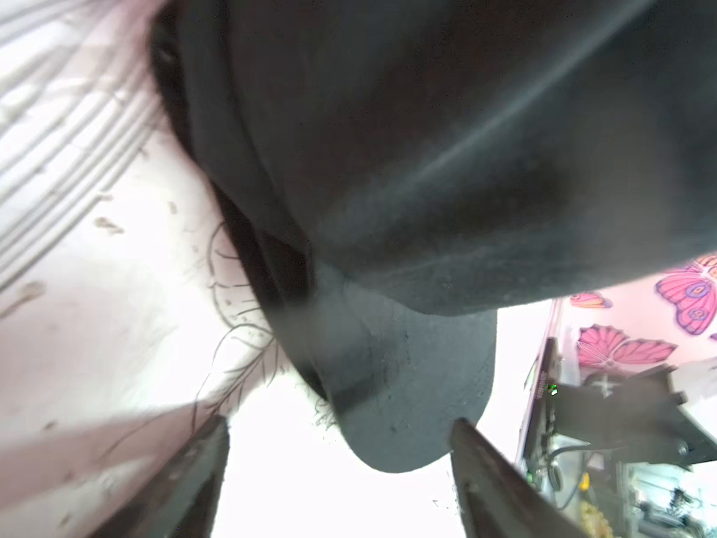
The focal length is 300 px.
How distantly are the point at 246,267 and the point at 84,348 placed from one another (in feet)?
0.152

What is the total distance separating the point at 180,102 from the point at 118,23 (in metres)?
0.021

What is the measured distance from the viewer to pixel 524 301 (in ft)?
0.280

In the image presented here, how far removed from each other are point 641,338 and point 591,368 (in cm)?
11.8

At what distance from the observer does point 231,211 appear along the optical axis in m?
0.096

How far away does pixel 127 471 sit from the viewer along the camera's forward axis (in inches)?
2.98

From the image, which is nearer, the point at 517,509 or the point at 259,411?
the point at 517,509

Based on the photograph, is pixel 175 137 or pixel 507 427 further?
pixel 507 427

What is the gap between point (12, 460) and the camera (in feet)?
0.198

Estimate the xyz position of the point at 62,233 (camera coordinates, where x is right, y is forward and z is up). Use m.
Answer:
(-0.069, 0.066, 0.008)

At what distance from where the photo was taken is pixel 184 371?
87 mm

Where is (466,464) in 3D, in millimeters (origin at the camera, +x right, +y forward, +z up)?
(31, 92, -54)

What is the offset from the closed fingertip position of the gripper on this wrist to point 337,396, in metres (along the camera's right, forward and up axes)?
(-0.003, 0.027, 0.000)

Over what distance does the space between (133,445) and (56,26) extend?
9.8cm

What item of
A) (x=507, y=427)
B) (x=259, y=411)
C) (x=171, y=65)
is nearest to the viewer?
(x=171, y=65)

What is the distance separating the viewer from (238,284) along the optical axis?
3.92 inches

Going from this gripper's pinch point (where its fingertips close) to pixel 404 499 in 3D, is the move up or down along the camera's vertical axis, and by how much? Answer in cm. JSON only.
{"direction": "down", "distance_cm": 7.4}

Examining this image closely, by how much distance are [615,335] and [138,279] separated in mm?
799

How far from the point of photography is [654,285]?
0.554 metres

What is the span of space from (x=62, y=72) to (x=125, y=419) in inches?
3.19

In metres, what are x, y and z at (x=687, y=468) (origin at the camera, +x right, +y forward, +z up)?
(0.357, 0.356, -0.203)

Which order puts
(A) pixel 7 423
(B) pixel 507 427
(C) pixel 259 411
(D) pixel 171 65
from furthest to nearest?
(B) pixel 507 427
(C) pixel 259 411
(D) pixel 171 65
(A) pixel 7 423

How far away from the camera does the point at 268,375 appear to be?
4.26 inches

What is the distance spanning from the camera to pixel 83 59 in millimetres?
68

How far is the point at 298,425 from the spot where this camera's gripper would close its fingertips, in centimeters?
3.0

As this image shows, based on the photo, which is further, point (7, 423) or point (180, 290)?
point (180, 290)

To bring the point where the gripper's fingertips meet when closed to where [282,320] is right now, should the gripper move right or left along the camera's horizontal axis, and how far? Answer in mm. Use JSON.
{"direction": "left", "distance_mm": 23}
